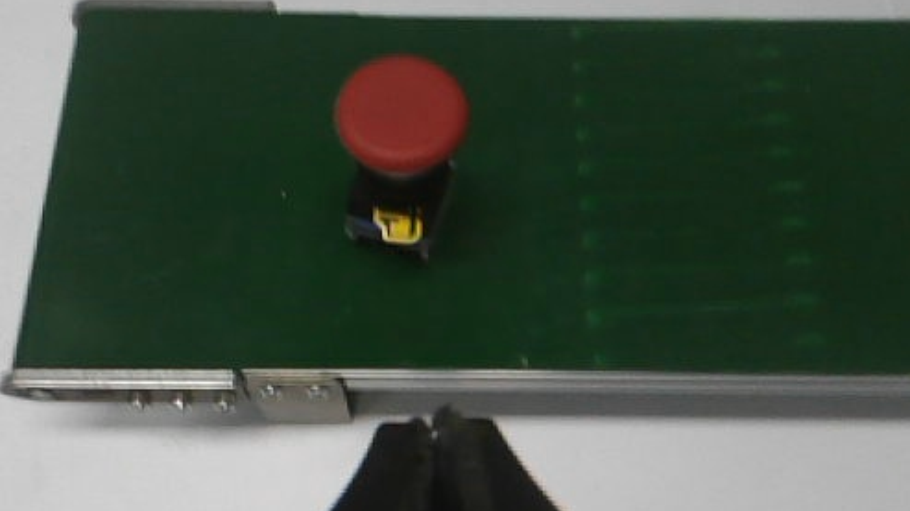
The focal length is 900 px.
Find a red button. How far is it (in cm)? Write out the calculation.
Location: (401, 111)
Opposite edges: (343, 143), (459, 85)
Span in the image = sqrt((459 - 343)^2 + (143 - 85)^2) = 130 px
Actual span: about 3.8 cm
Depth = focal length * actual span / span in the image = 900 * 3.8 / 130 = 26.3 cm
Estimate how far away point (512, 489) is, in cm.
9.8
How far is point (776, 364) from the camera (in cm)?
30.9
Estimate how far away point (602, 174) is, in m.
0.335
